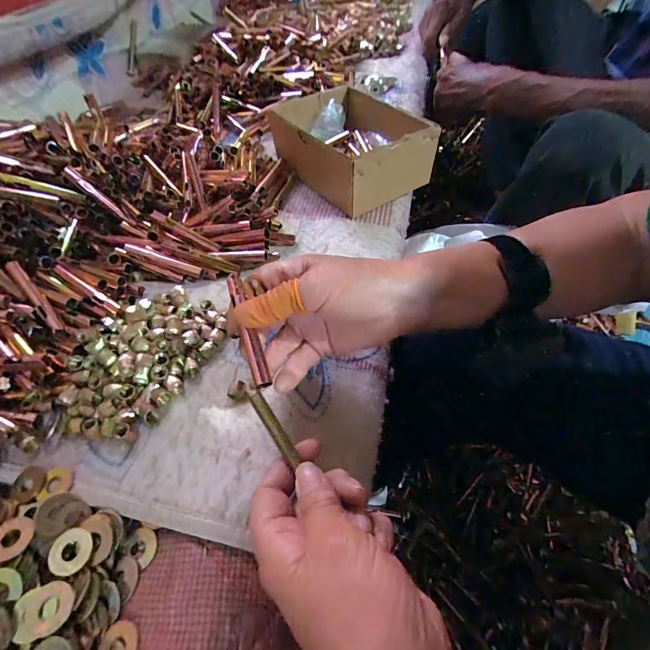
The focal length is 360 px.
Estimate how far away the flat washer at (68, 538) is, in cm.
22.1
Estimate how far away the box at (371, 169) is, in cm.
47.8
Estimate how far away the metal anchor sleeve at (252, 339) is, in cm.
24.4
